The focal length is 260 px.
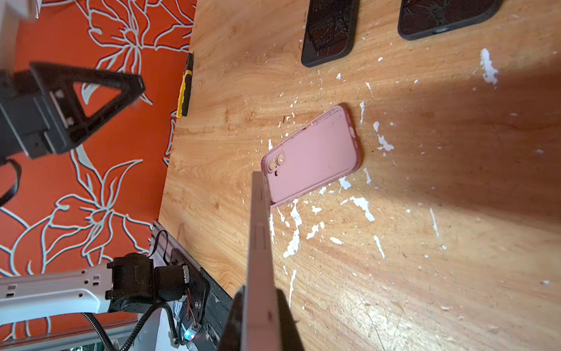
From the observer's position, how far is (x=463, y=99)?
8.31 inches

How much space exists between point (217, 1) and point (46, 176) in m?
0.60

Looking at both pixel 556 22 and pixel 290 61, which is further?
pixel 290 61

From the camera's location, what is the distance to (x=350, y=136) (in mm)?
282

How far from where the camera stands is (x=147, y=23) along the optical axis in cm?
70.8

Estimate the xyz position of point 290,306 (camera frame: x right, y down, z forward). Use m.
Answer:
(0.010, 0.145, 0.321)

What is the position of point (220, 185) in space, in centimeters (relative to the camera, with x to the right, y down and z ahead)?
(-11.7, 1.7, 48.8)

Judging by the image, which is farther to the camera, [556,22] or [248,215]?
[248,215]

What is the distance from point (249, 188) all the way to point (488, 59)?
31.4cm

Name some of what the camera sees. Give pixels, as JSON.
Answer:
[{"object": "phone", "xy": [260, 236]}]

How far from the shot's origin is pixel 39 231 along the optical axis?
0.61m

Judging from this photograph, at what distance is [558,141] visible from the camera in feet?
0.57

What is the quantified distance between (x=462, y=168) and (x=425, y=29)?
0.12 m

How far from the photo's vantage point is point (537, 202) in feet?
0.58

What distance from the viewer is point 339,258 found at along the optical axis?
27.9cm

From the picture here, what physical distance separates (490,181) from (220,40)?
567mm

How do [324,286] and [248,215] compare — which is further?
[248,215]

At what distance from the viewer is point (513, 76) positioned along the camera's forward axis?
190 mm
